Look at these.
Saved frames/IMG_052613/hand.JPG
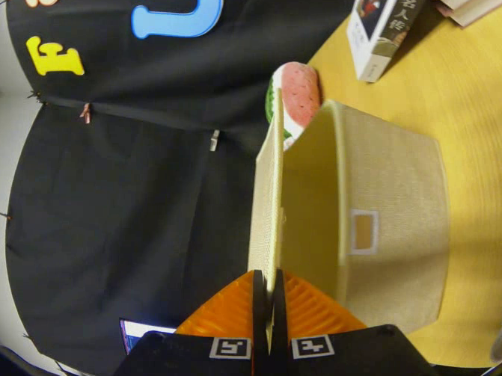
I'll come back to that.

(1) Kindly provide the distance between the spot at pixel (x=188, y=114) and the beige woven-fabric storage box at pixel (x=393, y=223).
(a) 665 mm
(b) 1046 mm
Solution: b
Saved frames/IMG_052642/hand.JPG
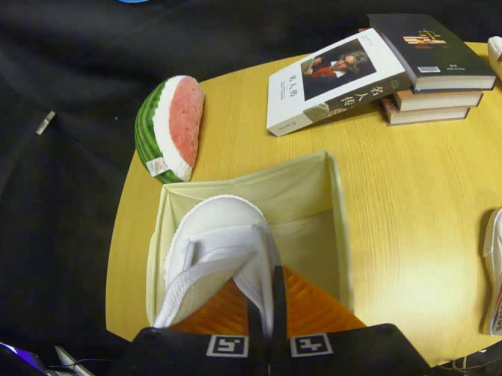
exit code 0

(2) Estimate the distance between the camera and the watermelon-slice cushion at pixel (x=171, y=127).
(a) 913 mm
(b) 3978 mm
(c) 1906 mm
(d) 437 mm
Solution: d
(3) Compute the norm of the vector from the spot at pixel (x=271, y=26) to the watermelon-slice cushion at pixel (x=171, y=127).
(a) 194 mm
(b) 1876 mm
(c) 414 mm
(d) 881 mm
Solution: c
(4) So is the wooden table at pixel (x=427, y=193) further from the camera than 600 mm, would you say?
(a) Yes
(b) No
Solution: b
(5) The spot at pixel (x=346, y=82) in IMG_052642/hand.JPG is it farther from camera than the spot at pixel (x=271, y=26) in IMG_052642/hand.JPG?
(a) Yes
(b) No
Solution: b
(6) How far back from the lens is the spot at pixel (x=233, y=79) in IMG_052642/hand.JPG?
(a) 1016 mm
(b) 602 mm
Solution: b
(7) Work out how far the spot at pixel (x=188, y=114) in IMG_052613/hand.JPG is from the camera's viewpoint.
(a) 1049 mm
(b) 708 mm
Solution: a
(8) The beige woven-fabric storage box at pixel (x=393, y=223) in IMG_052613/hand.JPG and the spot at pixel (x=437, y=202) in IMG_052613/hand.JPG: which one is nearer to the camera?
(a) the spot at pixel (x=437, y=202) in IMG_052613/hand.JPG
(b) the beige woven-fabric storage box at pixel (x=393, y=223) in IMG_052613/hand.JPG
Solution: b
